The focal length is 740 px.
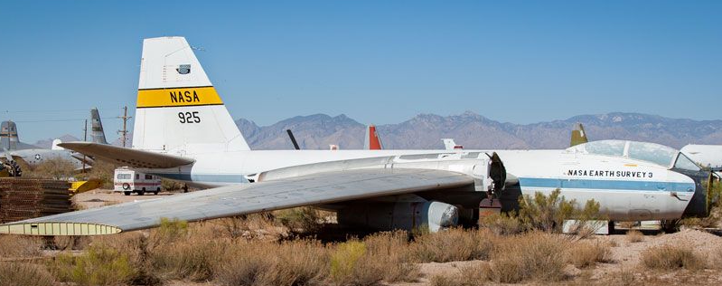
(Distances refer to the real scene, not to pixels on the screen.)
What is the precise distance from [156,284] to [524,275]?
5066mm

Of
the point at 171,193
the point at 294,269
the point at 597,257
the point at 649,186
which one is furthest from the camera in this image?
the point at 171,193

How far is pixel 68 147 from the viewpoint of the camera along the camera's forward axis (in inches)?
661

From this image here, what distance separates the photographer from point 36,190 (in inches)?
681

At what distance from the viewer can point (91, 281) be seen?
27.8ft

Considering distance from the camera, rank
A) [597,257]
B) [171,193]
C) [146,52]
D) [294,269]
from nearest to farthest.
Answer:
[294,269] < [597,257] < [146,52] < [171,193]

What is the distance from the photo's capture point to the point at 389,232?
14.0 m

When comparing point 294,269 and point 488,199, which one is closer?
point 294,269

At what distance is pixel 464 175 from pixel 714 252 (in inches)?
207

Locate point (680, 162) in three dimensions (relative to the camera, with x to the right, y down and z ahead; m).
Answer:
(6.98, 0.42, 16.25)

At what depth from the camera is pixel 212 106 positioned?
2073cm

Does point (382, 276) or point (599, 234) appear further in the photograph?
point (599, 234)

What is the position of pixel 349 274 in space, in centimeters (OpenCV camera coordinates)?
(-15, 173, 971)

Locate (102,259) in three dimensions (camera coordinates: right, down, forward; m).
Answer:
(-3.31, 1.49, 9.42)

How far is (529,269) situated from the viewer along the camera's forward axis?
34.7 feet

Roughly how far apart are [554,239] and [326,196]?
3975 mm

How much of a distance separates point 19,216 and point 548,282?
1239 centimetres

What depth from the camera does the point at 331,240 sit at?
51.5ft

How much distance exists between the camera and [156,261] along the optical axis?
10.3 meters

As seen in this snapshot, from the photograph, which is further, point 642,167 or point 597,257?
point 642,167

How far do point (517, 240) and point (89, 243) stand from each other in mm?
8060

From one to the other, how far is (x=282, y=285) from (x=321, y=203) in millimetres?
3851

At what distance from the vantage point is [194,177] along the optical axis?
19.7m
